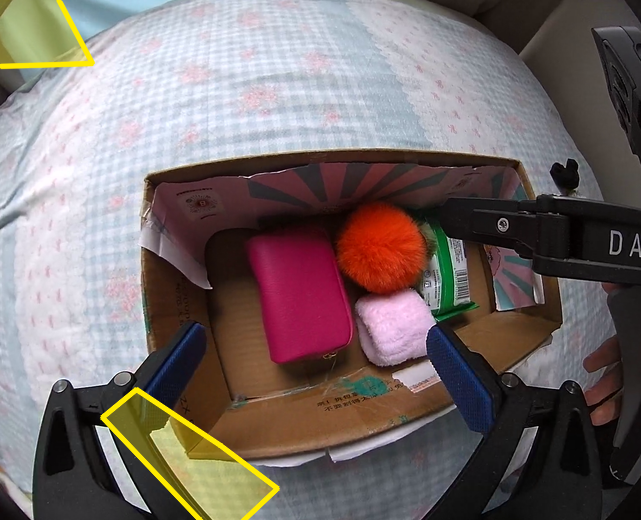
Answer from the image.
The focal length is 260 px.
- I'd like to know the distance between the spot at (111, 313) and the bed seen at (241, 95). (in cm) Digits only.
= 28.4
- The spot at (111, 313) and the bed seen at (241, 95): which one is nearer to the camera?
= spot at (111, 313)
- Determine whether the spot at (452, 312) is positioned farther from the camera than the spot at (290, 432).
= yes
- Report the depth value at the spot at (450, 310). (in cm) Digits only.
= 22.3
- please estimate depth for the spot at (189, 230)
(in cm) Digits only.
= 18.1
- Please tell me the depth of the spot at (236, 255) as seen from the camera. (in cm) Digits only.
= 22.2
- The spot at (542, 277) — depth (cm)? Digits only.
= 18.2
